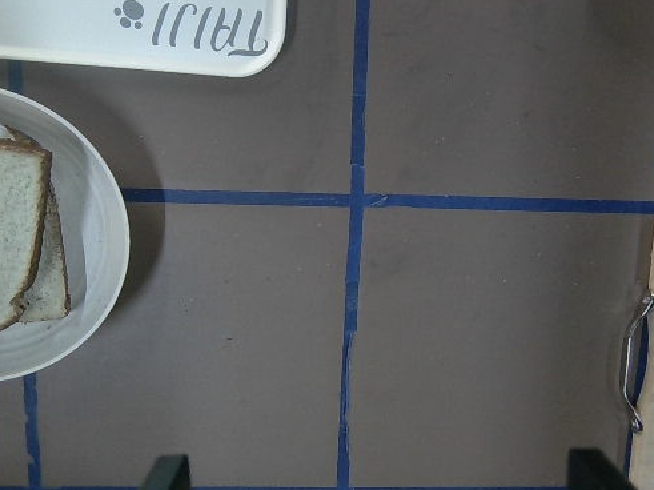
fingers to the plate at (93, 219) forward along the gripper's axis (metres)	0.286
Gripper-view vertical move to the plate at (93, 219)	up
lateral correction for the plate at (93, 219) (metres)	left 0.180
